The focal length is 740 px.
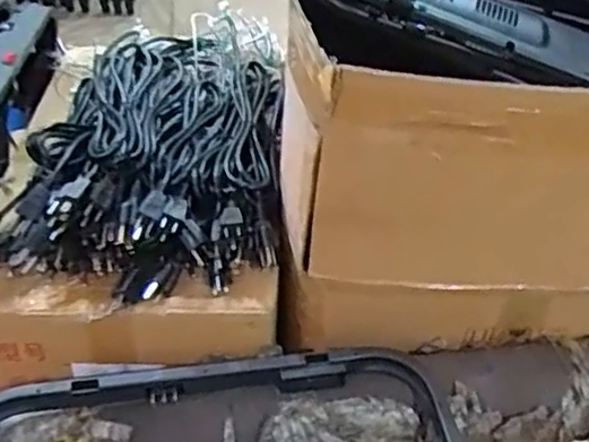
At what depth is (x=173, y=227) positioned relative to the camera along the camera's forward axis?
81.7 cm

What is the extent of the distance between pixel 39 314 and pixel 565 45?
62.0 cm

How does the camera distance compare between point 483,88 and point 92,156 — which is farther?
point 92,156

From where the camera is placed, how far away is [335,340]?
2.901ft

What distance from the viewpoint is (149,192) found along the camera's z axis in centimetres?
80.3

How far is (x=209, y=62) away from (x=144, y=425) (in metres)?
0.563

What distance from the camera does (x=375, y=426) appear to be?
2.600ft

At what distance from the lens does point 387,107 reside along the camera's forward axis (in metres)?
0.664

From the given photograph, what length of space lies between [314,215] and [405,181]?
0.104 metres

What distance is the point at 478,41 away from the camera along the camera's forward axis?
2.394ft

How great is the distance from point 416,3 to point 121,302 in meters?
0.440

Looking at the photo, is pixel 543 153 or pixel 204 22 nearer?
pixel 543 153

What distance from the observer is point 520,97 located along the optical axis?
0.651 m

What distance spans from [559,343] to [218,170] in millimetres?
467

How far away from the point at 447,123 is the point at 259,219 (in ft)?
0.893

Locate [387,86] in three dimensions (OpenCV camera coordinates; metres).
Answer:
(0.083, -0.120, 0.649)

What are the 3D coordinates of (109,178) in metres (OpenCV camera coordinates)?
(-0.202, -0.048, 0.830)

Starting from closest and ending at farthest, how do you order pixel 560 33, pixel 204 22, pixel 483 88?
1. pixel 483 88
2. pixel 560 33
3. pixel 204 22

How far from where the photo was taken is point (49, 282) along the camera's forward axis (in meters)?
0.830

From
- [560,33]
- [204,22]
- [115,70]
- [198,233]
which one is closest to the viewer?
[560,33]

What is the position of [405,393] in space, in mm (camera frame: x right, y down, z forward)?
(122, 190, 814)

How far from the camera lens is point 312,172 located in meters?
0.743

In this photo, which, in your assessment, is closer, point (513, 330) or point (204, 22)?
point (513, 330)
